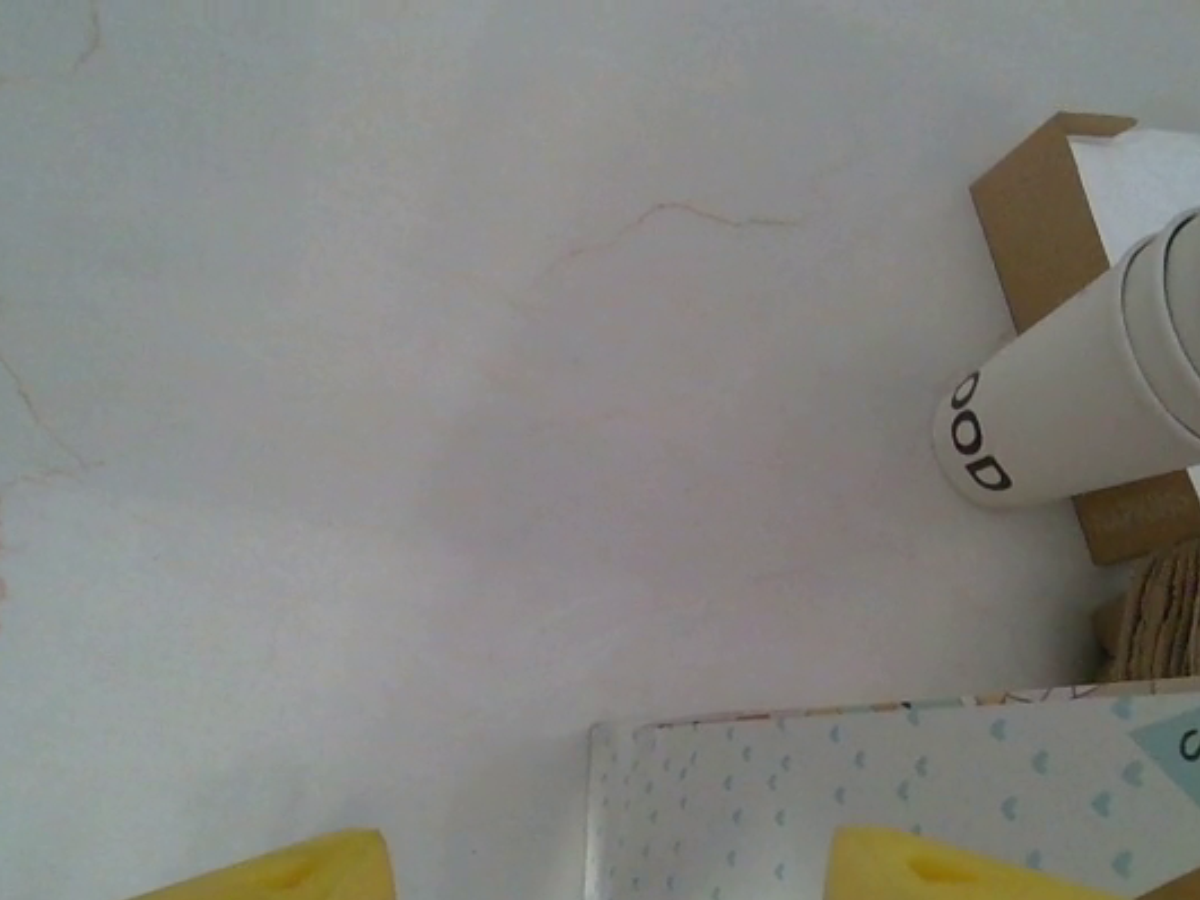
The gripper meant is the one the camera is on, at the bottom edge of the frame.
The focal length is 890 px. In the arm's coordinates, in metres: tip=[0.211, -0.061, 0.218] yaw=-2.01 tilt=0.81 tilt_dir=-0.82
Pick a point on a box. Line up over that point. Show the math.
Box: pixel (1033, 209)
Where the gripper would land: (370, 833)
Error right in the picture ≈ 0.286 m
Error up in the picture ≈ 0.279 m
Picture right, in the arm's axes = (cos(yaw), sin(yaw)) = (cos(-2.01), sin(-2.01)) = (-0.425, -0.905)
Picture up, in the arm's axes = (-sin(yaw), cos(yaw)) = (0.905, -0.425)
Move = error right × picture right + error up × picture up = 0.286 × (-0.425, -0.905) + 0.279 × (0.905, -0.425) = (0.131, -0.377) m
New position = tip + move = (0.211, -0.061) + (0.131, -0.377) = (0.342, -0.438) m
Length of the move = √(0.131² + (-0.377)²) = 0.399 m
Lined up to begin with (within 0.02 m)? 0.399 ≥ 0.02, so no
